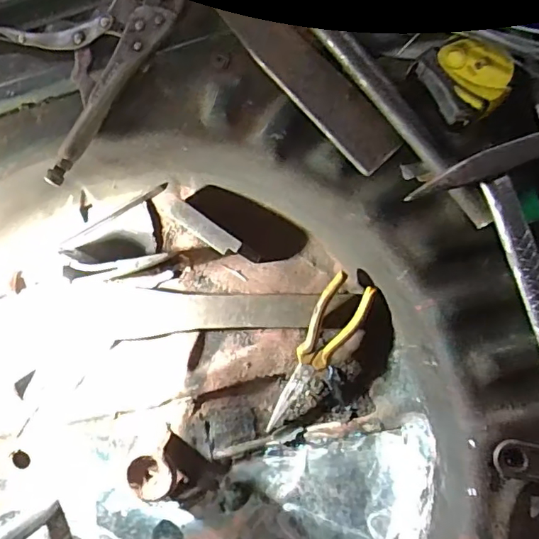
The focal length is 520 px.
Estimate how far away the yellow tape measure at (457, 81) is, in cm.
40.9
